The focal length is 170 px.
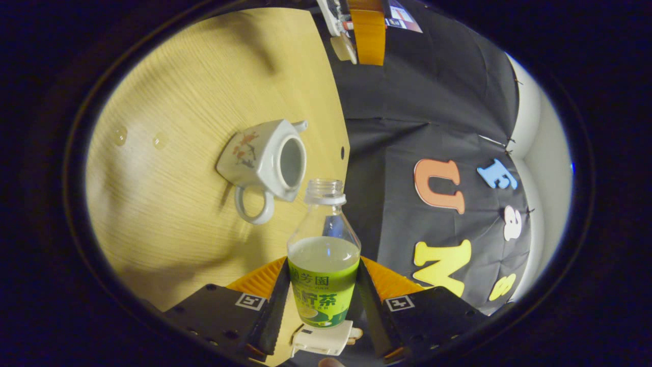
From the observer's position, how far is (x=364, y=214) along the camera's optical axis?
65.0cm

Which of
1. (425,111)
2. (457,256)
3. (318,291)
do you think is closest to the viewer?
(318,291)

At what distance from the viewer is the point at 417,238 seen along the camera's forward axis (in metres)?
0.56

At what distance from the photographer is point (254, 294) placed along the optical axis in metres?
0.07

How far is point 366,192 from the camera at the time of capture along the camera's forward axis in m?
0.70

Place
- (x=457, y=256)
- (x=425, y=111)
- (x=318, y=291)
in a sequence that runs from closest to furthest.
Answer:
(x=318, y=291) < (x=457, y=256) < (x=425, y=111)

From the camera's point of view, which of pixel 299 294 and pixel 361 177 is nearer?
pixel 299 294

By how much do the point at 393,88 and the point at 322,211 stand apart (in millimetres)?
896

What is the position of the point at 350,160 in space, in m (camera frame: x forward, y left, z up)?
(0.811, -0.118, 0.157)

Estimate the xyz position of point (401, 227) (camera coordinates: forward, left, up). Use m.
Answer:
(0.595, -0.301, -0.183)

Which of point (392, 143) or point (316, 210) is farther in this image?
point (392, 143)

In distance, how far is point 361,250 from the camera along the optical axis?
57.4 cm

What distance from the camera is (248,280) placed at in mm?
86

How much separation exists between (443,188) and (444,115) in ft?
1.72

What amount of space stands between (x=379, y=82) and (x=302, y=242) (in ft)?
3.10

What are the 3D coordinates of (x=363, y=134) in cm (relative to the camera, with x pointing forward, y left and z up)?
(91.3, -21.6, 36.2)

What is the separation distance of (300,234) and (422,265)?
2.057 feet

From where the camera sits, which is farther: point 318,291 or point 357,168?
point 357,168

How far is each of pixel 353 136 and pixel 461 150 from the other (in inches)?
29.28

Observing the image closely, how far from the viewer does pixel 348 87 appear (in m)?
0.72

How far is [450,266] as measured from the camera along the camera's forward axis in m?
0.46

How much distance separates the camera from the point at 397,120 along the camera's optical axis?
2.914ft

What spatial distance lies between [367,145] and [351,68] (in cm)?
55.8
